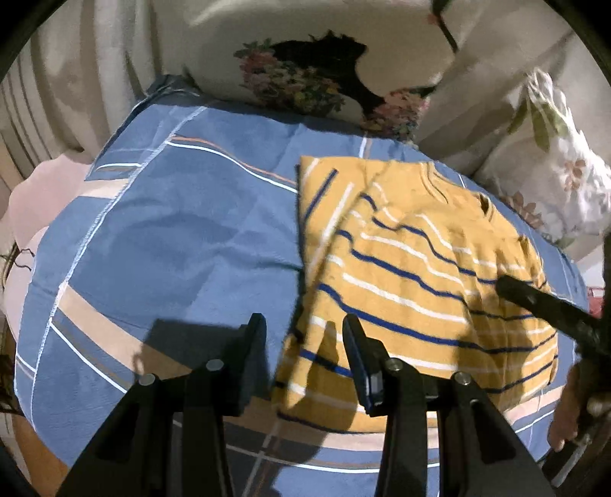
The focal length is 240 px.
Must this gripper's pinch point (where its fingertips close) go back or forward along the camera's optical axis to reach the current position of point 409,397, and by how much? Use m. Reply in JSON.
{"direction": "back", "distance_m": 0.073}

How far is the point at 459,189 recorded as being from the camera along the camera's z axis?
264mm

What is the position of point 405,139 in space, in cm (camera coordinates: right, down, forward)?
(15.9, -18.5, 31.4)

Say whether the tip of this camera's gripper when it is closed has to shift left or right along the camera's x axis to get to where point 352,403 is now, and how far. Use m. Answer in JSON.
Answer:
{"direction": "right", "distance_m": 0.028}

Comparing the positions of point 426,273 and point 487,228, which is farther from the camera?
point 487,228

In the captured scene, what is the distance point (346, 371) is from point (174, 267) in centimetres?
14.2

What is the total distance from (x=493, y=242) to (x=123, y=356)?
383 millimetres

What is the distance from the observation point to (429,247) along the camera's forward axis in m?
0.191

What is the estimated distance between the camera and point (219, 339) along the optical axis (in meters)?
0.146

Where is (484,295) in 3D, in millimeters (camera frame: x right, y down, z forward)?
(180, 39, 183)

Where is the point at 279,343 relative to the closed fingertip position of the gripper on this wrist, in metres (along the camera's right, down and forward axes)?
(-0.018, 0.025, 0.023)

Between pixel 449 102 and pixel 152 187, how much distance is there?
1.355ft

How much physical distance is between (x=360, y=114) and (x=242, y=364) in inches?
12.29

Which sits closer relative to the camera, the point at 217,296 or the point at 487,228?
the point at 217,296

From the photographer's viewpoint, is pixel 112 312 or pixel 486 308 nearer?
pixel 112 312

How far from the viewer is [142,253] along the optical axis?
0.158 metres

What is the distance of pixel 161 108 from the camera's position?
0.237 m

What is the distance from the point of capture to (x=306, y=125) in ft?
0.873

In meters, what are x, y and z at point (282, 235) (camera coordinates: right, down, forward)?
(-0.018, -0.018, 0.192)

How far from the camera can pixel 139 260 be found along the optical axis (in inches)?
6.08

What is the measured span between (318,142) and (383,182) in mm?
94

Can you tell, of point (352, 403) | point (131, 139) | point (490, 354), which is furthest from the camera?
point (131, 139)

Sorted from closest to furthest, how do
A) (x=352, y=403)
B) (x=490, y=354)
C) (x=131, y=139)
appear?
(x=352, y=403) < (x=490, y=354) < (x=131, y=139)

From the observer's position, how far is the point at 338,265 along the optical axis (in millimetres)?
157

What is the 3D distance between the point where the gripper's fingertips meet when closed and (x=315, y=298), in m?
0.018

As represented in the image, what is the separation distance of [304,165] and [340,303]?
0.139 m

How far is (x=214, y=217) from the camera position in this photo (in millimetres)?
185
